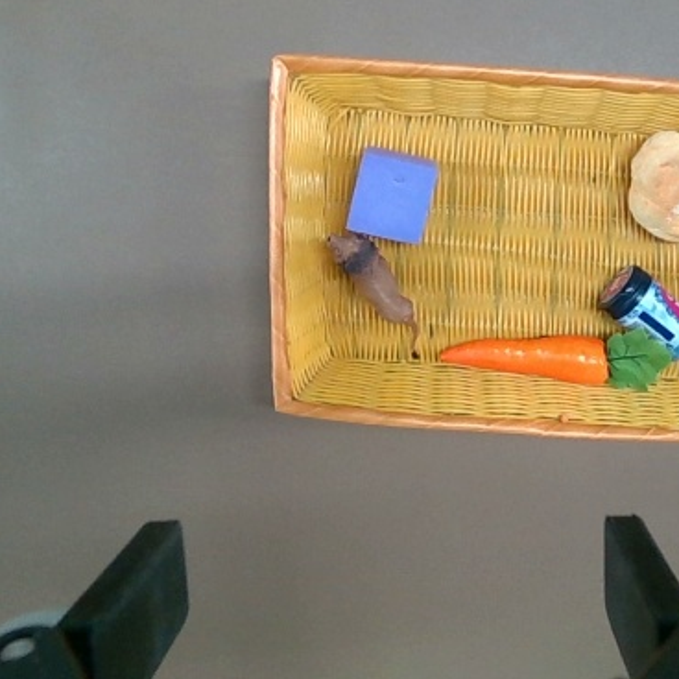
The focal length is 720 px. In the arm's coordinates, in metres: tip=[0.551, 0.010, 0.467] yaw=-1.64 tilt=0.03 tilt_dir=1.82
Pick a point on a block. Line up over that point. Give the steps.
Block: pixel (393, 183)
Spot straight below the gripper: (442, 270)
Gap right in the image ≈ -0.035 m
Gap up in the image ≈ 0.076 m
Image right, in the arm's axes = (cos(yaw), sin(yaw)) = (cos(-1.64), sin(-1.64)) = (-0.069, -0.998)
Image up, in the arm's axes = (-sin(yaw), cos(yaw)) = (0.998, -0.069)
Move = gap right × image right + gap up × image up = -0.035 × (-0.069, -0.998) + 0.076 × (0.998, -0.069) = (0.078, 0.030) m
Target = tip + move = (0.551, 0.010) + (0.078, 0.030) = (0.629, 0.040) m
Length of the move = √(0.078² + 0.030²) = 0.084 m
Lined up before the move (within 0.02 m)? 0.084 ≥ 0.02, so no
